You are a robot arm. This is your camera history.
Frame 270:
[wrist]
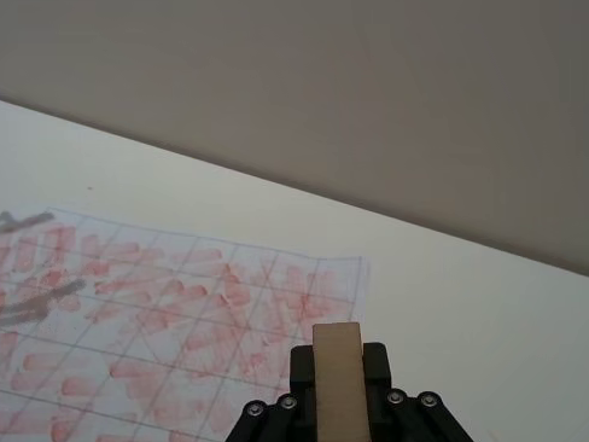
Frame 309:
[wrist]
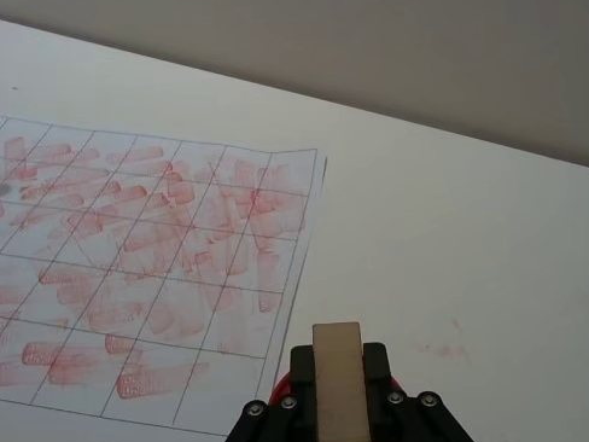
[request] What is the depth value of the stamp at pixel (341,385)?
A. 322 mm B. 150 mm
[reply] B
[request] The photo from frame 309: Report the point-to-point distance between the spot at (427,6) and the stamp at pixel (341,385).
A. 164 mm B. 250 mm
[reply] B
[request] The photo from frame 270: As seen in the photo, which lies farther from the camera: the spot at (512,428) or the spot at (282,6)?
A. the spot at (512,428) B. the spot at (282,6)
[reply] B
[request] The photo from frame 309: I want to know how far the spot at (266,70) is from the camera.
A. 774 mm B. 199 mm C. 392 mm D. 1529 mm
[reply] C
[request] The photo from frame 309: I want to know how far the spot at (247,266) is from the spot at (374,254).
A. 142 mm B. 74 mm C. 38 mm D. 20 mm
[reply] B
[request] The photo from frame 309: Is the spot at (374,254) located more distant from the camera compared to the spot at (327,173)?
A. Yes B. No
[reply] B
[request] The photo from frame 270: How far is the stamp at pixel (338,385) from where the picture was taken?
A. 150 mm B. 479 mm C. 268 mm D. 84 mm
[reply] A
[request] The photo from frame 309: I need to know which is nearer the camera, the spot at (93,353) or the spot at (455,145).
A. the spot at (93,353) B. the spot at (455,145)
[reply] A
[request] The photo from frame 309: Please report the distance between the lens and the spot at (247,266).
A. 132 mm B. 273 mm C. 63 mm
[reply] B
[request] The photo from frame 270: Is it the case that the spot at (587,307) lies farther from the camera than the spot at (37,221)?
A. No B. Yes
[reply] A
